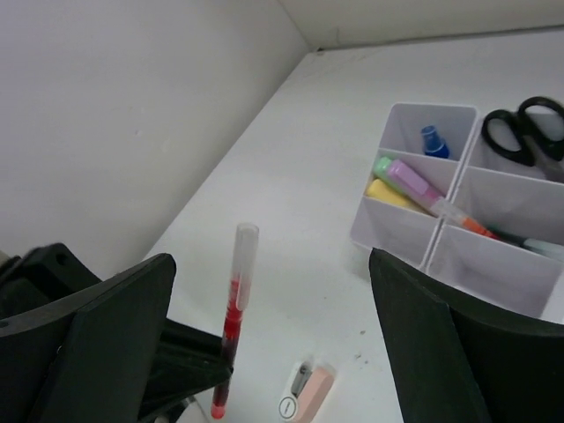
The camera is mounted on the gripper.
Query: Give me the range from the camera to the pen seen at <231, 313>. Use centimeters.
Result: About 18.4 cm.
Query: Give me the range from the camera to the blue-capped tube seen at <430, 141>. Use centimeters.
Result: About 33.1 cm.
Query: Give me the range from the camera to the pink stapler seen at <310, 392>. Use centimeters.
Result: About 36.7 cm.
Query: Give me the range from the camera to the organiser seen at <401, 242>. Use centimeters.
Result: About 41.0 cm.
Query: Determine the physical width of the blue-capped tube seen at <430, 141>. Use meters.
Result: About 0.021 m.
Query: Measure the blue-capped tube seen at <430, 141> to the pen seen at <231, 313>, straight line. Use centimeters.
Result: About 25.4 cm.
